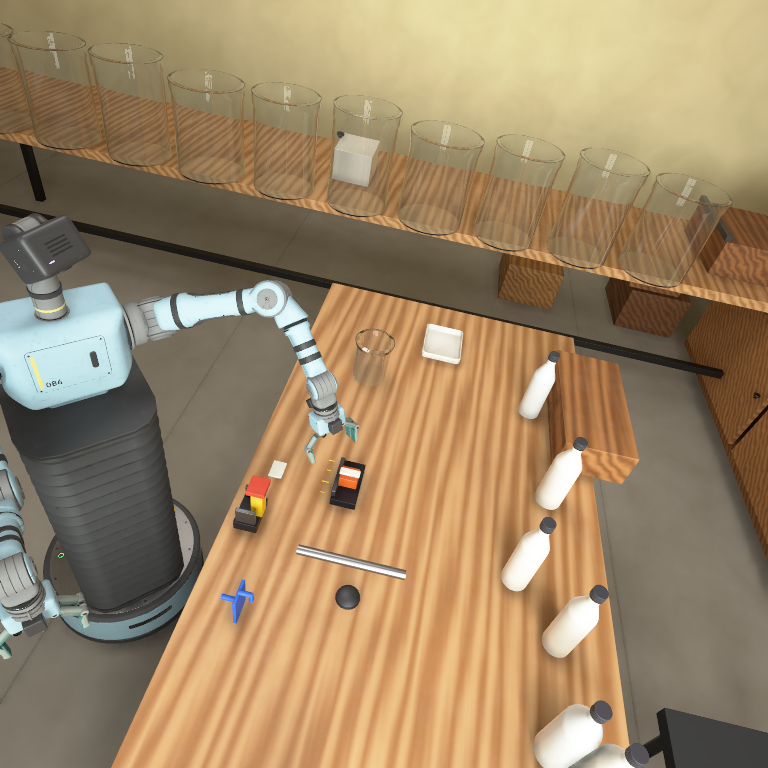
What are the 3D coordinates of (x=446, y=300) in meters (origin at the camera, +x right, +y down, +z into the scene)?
(0.432, -0.577, 3.842)

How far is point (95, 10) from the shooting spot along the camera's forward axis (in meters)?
3.906

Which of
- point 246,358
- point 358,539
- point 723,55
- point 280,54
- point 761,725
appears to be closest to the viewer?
point 358,539

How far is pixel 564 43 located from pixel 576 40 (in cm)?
7.3

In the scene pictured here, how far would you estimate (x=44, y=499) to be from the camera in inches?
54.19

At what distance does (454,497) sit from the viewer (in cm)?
157.2

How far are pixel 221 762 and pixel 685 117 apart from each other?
433.6 cm

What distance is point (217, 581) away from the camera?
4.237 ft

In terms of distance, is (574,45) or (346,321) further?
(574,45)

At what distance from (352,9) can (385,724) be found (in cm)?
403.0

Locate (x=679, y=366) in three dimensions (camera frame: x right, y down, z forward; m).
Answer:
(1.667, -0.099, 3.135)

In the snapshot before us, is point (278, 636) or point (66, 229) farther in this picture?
point (278, 636)

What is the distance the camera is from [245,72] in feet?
13.145

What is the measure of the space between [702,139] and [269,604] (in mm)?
4121

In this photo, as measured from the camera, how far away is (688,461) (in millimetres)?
3052

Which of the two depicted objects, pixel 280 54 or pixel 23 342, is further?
pixel 280 54

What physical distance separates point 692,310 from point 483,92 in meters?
2.261

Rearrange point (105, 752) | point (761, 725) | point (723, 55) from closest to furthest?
1. point (105, 752)
2. point (761, 725)
3. point (723, 55)

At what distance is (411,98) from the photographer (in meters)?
3.932

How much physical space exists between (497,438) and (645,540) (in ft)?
4.409

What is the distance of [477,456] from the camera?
1.697 metres

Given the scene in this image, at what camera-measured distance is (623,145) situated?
389.8 cm

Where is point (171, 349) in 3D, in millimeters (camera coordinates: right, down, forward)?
(-1172, -190, 3066)
